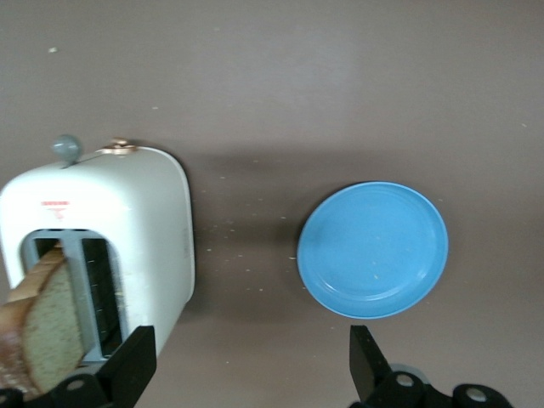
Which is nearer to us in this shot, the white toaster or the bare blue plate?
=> Of the two, the white toaster and the bare blue plate, the one nearest the camera is the white toaster.
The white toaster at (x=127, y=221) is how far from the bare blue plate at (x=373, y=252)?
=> The distance from the bare blue plate to the white toaster is 0.317 meters.
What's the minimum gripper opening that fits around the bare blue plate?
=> The width across the bare blue plate works out to 0.199 meters.
